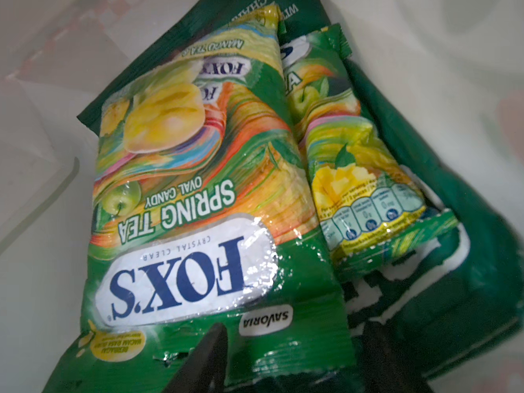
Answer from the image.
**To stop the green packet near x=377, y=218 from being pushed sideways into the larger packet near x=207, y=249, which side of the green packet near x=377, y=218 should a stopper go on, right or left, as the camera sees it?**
Left.

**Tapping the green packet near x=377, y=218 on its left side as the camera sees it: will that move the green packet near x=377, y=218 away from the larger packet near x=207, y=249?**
Yes.

